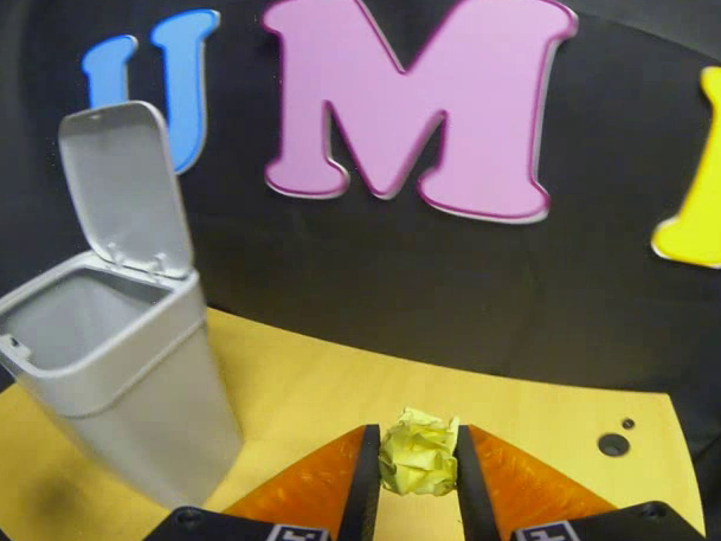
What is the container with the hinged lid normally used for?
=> It is normally used for holding rubbish.
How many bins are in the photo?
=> There is one bin.
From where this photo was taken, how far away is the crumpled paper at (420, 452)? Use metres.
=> 0.118 metres
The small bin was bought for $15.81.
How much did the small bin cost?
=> The small bin cost $15.81.
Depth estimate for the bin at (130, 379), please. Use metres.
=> 0.237 metres
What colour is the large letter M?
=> Pink-purple
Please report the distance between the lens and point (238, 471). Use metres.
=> 0.387 metres
